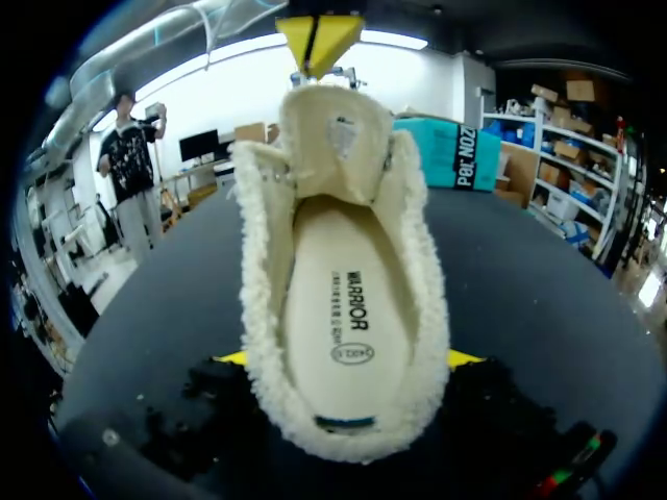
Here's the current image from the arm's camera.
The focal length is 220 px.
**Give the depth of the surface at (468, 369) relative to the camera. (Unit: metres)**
0.066m

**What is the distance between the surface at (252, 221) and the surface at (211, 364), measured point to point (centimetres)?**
6.0cm

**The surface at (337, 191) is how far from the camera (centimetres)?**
14.2cm

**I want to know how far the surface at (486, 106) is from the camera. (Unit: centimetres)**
254.2cm

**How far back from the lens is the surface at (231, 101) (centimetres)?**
227.4cm

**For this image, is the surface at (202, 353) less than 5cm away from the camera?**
no

